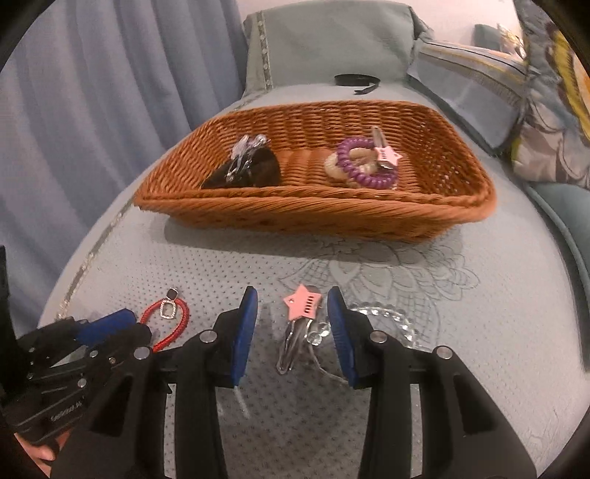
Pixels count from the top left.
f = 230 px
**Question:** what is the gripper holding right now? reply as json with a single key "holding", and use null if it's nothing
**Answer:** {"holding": null}

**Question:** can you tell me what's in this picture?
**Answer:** a black two-fingered gripper is open over a pale patterned surface with a pink star hair clip and other small accessories on it, and behind them is a brown woven basket with a few more hair accessories inside.

**Question:** Estimate, in the real 3D scene, the distance from point x=370, y=162 to the wicker basket at x=313, y=206. (Unit: mm)
**Answer:** 91 mm

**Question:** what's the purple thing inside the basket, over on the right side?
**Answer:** it's a purple coiled hair tie.

